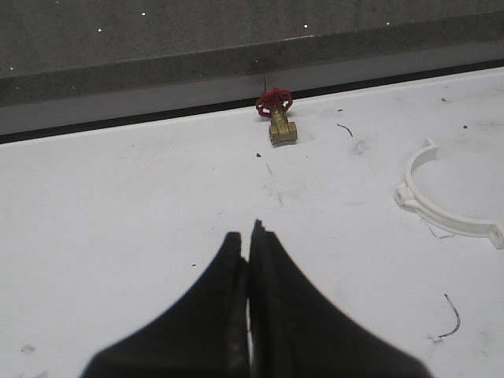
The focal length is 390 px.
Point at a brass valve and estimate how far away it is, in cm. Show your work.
Location: (282, 130)
Edges: (271, 90), (280, 141)
Size in pixels = √((280 - 271)² + (141 - 90)²) = 52 px
Actual size ≈ 7.1 cm
Distance from the camera = focal length · actual size / size in pixels = 390 · 7.1 / 52 = 53.2 cm
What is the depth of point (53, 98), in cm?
51.7
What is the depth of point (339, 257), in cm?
37.3
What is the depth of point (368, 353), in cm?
6.2
